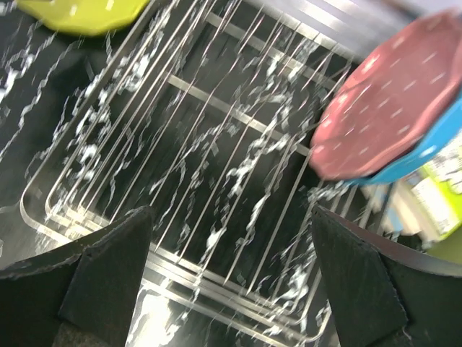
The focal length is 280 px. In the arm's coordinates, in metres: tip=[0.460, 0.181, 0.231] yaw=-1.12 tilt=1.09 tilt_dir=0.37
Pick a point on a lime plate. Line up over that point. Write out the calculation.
Lime plate: at (79, 14)
Where the gripper would land: (207, 228)
Error right in the image: about -0.173 m
Error up in the image: about 0.278 m
Image right, in the arm's axes = (cos(yaw), sin(yaw)) = (cos(-1.12), sin(-1.12)) = (0.436, -0.900)
Image up, in the arm's axes = (-sin(yaw), cos(yaw)) = (0.900, 0.436)
Move = error right * image right + error up * image up = -0.173 * (0.436, -0.900) + 0.278 * (0.900, 0.436) = (0.175, 0.277) m
Target = tip + move = (0.460, 0.181) + (0.175, 0.277) = (0.635, 0.458) m
Distance to move = sqrt(0.175^2 + 0.277^2) = 0.328 m
Lined up already (within 0.02 m)? 0.328 >= 0.02, so no
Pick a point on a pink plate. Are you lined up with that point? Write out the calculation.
Pink plate: at (393, 97)
Where the gripper would land: (207, 228)
Error right in the image: about 0.186 m
Error up in the image: about 0.128 m
Image right, in the arm's axes = (cos(yaw), sin(yaw)) = (cos(-1.12), sin(-1.12)) = (0.436, -0.900)
Image up, in the arm's axes = (-sin(yaw), cos(yaw)) = (0.900, 0.436)
Move = error right * image right + error up * image up = 0.186 * (0.436, -0.900) + 0.128 * (0.900, 0.436) = (0.196, -0.112) m
Target = tip + move = (0.460, 0.181) + (0.196, -0.112) = (0.656, 0.069) m
Distance to move = sqrt(0.196^2 + (-0.112)^2) = 0.226 m
Lined up (within 0.02 m)? 0.226 >= 0.02, so no
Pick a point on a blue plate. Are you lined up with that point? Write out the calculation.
Blue plate: at (433, 152)
Where the gripper would land: (207, 228)
Error right in the image: about 0.179 m
Error up in the image: about 0.055 m
Image right, in the arm's axes = (cos(yaw), sin(yaw)) = (cos(-1.12), sin(-1.12)) = (0.436, -0.900)
Image up, in the arm's axes = (-sin(yaw), cos(yaw)) = (0.900, 0.436)
Move = error right * image right + error up * image up = 0.179 * (0.436, -0.900) + 0.055 * (0.900, 0.436) = (0.128, -0.137) m
Target = tip + move = (0.460, 0.181) + (0.128, -0.137) = (0.588, 0.044) m
Distance to move = sqrt(0.128^2 + (-0.137)^2) = 0.187 m
Lined up (within 0.02 m)? 0.187 >= 0.02, so no
